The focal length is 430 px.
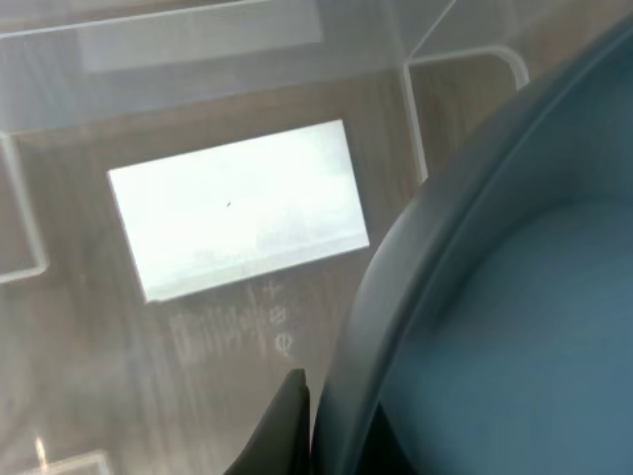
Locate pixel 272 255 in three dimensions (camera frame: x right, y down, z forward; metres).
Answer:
(-0.024, 0.010, 0.234)

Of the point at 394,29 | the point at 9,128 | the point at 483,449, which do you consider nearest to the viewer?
the point at 483,449

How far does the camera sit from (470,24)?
0.25 metres

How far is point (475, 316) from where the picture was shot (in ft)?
0.37

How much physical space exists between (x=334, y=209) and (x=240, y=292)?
6.9cm

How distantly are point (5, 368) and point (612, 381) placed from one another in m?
0.26

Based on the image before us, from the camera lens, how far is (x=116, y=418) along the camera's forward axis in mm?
225

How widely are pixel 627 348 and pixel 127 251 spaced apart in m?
0.22

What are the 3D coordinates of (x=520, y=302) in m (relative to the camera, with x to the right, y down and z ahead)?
(0.056, 0.018, 0.117)

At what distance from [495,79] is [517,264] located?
0.592ft

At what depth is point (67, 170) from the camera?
0.705ft

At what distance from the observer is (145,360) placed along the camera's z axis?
226mm

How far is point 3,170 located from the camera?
0.21 m

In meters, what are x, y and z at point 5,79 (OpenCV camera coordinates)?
(-0.152, -0.077, 0.207)

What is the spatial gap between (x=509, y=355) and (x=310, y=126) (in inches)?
6.30

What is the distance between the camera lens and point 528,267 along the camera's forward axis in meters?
0.12

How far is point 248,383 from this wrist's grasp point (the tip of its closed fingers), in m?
0.15

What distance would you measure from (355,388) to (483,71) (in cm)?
23.9

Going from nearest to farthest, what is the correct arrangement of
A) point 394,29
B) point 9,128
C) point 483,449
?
point 483,449, point 9,128, point 394,29

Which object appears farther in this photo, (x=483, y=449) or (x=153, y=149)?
(x=153, y=149)

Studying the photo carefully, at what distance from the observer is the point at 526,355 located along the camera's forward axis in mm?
120

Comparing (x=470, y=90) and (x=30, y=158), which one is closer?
(x=30, y=158)

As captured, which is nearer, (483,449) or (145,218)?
(483,449)

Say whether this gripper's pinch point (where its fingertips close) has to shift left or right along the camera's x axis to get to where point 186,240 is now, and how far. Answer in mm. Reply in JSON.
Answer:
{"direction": "left", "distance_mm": 68}

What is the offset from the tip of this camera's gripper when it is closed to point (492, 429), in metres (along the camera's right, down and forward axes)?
(0.050, 0.019, 0.024)

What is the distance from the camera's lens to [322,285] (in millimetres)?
241

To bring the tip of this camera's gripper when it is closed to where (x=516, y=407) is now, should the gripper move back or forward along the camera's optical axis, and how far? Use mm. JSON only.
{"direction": "forward", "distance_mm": 26}
